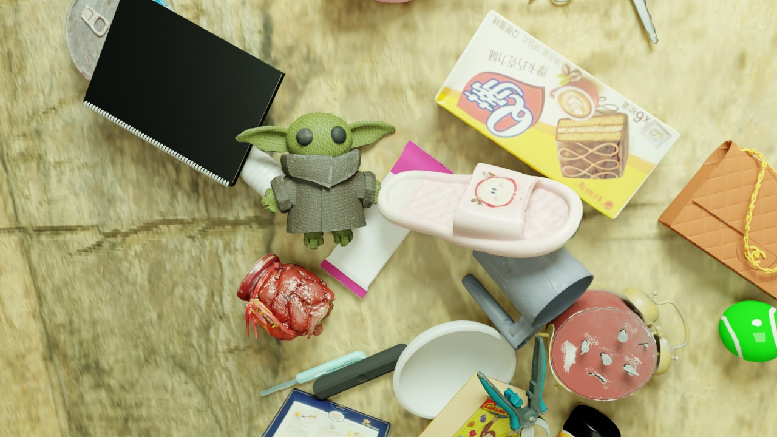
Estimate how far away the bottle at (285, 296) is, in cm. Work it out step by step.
Edge pixels: (237, 295), (334, 295)
Actual size across the line of sight ~ 11.9 cm
Size in the image = 334 - 237 = 97 px
Focal length ~ 560 px
Depth = focal length * actual size / size in the image = 560 * 11.9 / 97 = 68.7 cm
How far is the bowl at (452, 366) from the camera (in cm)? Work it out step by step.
Edge pixels: (394, 391), (505, 339)
Actual size across the line of sight ~ 14.9 cm
Size in the image = sqrt((505 - 394)**2 + (391 - 339)**2) = 123 px
Depth = focal length * actual size / size in the image = 560 * 14.9 / 123 = 67.8 cm
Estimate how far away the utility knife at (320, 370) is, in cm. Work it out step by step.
Edge pixels: (260, 394), (364, 353)
Actual size across the line of sight ~ 14.9 cm
Size in the image = sqrt((364 - 260)**2 + (394 - 353)**2) = 112 px
Depth = focal length * actual size / size in the image = 560 * 14.9 / 112 = 74.5 cm
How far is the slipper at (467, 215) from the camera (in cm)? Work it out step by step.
Edge pixels: (382, 183), (577, 230)
Actual size across the line of sight ~ 21.0 cm
Size in the image = sqrt((577 - 382)**2 + (230 - 183)**2) = 201 px
Depth = focal length * actual size / size in the image = 560 * 21.0 / 201 = 58.5 cm
